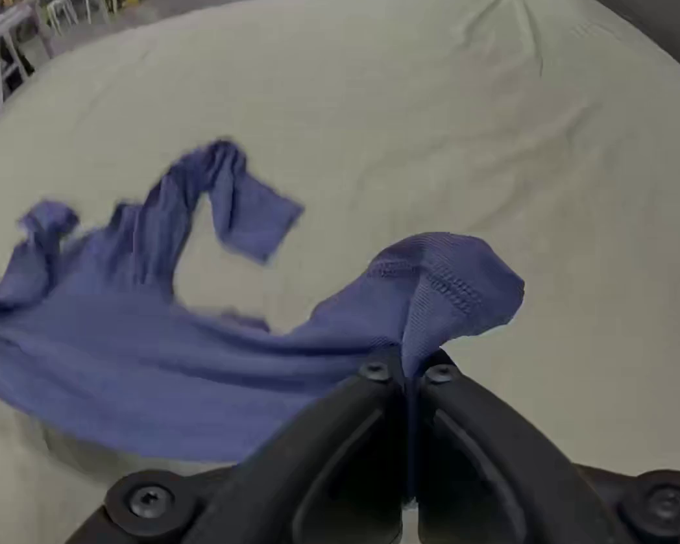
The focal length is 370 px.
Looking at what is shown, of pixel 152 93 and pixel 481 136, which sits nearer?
pixel 481 136

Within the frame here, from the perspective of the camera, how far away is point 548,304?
29.3 centimetres

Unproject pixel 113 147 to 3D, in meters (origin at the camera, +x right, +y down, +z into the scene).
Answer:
(-0.395, -0.185, 0.539)

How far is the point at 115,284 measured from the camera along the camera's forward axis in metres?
0.364

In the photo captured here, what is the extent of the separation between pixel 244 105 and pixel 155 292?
1.090 ft

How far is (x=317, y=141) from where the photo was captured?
457 mm

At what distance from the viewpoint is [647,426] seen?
0.711 ft

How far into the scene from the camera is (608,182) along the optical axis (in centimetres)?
34.4

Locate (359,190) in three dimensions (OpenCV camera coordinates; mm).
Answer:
(20, -90, 401)

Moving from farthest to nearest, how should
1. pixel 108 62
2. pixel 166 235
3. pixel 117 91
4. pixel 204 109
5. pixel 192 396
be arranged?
pixel 108 62
pixel 117 91
pixel 204 109
pixel 166 235
pixel 192 396

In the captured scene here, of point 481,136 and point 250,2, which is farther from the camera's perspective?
point 250,2

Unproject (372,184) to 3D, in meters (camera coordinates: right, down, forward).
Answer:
(0.035, -0.098, 0.403)

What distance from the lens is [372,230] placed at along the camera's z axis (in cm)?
36.9

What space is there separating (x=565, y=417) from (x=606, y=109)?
0.452m

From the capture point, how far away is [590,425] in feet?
0.765

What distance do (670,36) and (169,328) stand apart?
1.010 m

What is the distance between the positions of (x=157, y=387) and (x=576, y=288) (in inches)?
14.64

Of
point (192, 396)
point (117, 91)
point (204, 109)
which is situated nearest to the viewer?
point (192, 396)

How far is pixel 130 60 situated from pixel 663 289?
3.780ft

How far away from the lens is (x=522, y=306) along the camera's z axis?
0.298m

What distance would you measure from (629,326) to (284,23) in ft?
2.890

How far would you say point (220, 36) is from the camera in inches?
29.28

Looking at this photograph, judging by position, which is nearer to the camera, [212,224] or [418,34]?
[212,224]
